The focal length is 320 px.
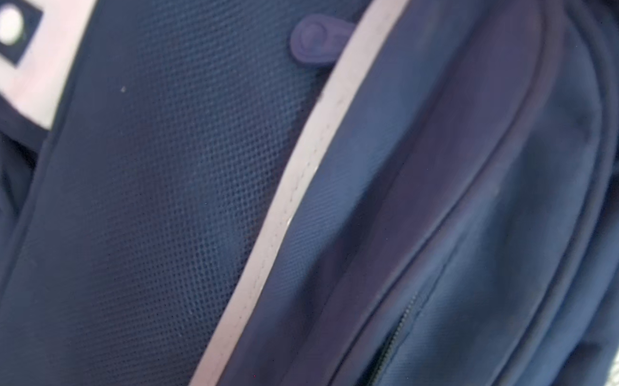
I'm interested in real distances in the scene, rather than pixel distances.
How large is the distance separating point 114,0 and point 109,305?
0.102m

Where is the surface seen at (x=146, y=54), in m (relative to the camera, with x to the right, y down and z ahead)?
(-0.055, -0.043, 0.115)

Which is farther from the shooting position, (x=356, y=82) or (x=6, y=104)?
(x=6, y=104)

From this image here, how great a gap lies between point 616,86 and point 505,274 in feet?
0.171

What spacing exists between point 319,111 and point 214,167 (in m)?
0.038

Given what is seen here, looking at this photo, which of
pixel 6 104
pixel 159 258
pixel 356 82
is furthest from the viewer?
pixel 6 104

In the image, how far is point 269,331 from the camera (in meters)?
0.101

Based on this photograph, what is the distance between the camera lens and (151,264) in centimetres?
11.2

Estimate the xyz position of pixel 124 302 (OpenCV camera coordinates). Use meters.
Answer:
(-0.069, 0.039, 0.115)

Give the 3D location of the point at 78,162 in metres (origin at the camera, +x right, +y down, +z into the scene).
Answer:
(-0.087, -0.010, 0.123)

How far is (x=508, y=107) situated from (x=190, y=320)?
0.109 metres

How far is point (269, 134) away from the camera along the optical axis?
0.328ft

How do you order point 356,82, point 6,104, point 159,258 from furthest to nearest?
point 6,104, point 159,258, point 356,82

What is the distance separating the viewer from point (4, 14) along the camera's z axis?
5.78 inches

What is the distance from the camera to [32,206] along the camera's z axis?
129mm

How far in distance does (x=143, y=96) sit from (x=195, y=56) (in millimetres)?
23

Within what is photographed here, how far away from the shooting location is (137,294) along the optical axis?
0.374ft

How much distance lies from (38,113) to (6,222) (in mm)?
51

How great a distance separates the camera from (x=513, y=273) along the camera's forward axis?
0.300 feet

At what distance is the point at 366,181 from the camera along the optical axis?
9.2cm

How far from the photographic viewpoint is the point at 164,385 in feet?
0.362

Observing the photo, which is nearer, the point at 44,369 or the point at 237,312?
the point at 237,312

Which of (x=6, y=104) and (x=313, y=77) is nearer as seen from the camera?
(x=313, y=77)
